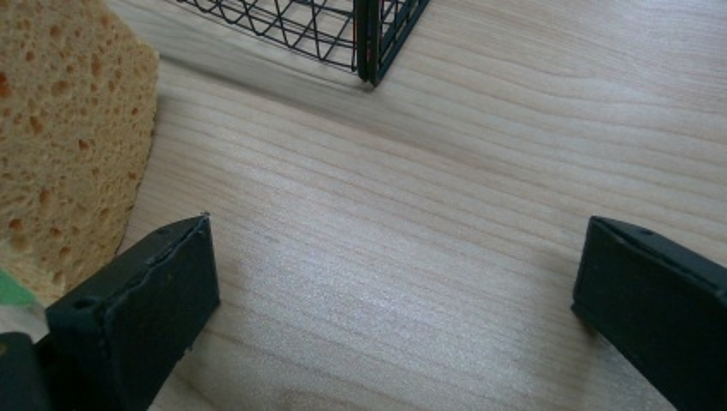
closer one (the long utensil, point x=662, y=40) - not in the image
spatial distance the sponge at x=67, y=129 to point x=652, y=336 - 126 mm
